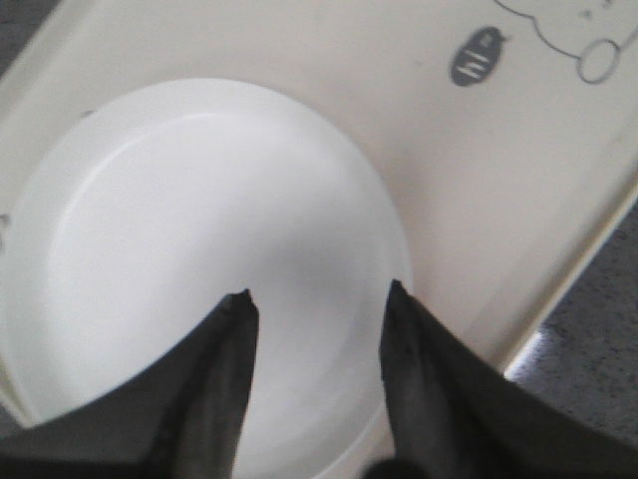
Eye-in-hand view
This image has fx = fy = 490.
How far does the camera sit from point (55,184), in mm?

231 millimetres

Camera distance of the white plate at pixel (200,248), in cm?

22.3 centimetres

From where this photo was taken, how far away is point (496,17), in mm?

219 millimetres

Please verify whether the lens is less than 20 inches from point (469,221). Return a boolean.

true

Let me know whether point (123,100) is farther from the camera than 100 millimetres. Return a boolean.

true

